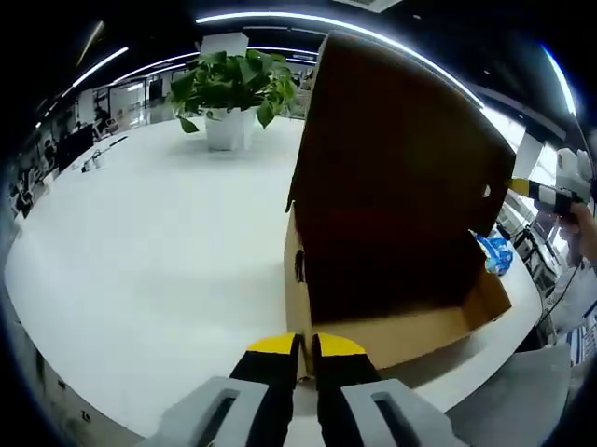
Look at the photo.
Prompt: I'd like the distance from the camera to pixel (378,340). [m]
Response: That's 0.183 m.

Prompt: Given pixel (381,119) and pixel (360,322), return the one farther from the camera.
Response: It would be pixel (360,322).

Prompt: quick q: pixel (277,233) under 0.1 m from the cam? Reply YES or NO.
Response: NO

Prompt: If I drew a straight line from pixel (163,223) to pixel (367,106), how long would it be? [m]
Response: roughly 0.316 m

Prompt: what is distance of pixel (367,106) to the camera
[m]
Response: It's about 0.128 m away.

Prompt: How much distance separates the camera from pixel (324,212)? [m]
Response: Maybe 0.200 m.

Prompt: Find the distance between pixel (163,223) and the camera. [m]
Response: Approximately 0.252 m.

